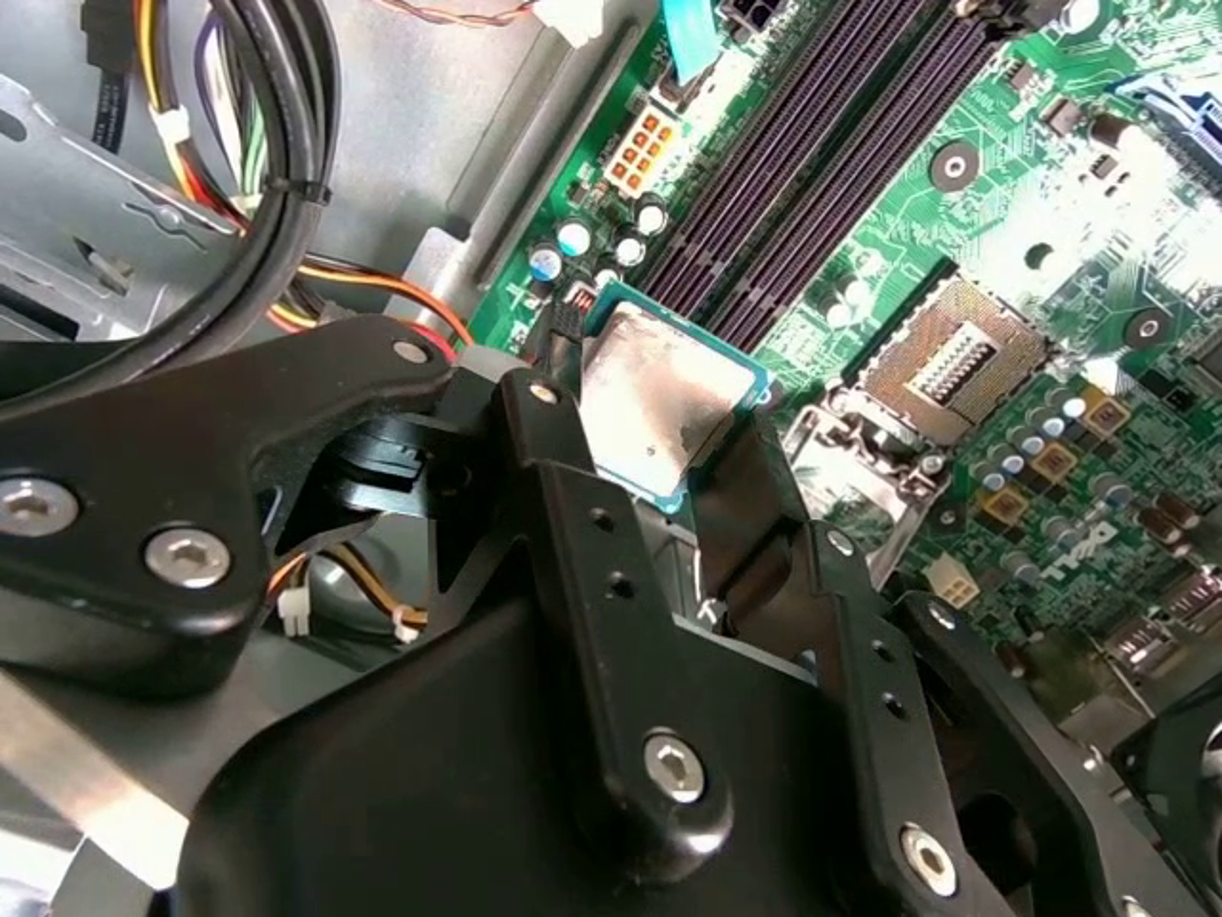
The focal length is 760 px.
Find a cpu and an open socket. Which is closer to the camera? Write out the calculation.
Cpu: at (667, 392), depth ≈ 14.8 cm
Open socket: at (949, 352), depth ≈ 20.7 cm
Comparison: 14.8 < 20.7
Closer: cpu
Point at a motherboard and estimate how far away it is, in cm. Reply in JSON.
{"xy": [1041, 172], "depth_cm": 18.5}
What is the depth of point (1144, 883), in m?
0.09
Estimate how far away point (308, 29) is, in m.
0.14
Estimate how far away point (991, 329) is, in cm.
20.3
